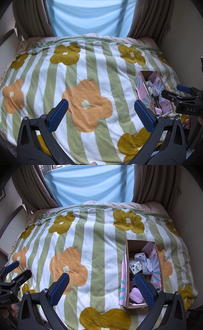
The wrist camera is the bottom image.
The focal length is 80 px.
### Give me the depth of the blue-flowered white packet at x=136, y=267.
35.1 cm

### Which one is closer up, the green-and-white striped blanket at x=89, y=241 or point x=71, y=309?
Point x=71, y=309

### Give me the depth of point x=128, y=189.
72.7 cm

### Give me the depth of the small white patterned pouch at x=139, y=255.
39.5 cm

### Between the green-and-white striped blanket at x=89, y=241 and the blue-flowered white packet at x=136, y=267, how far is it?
33.0 cm

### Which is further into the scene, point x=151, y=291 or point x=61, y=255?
Point x=61, y=255

